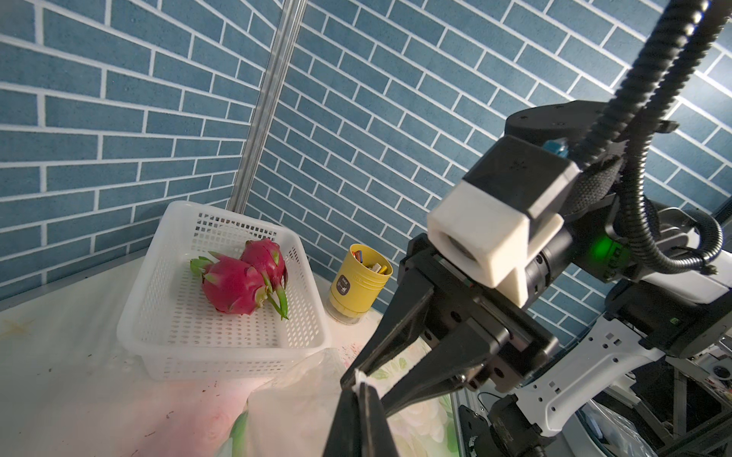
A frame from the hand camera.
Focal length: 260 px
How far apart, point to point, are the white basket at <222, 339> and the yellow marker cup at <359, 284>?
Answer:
277 millimetres
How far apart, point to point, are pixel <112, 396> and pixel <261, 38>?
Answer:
636 millimetres
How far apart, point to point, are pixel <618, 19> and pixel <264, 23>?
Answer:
682 millimetres
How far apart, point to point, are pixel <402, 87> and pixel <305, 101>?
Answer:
239 millimetres
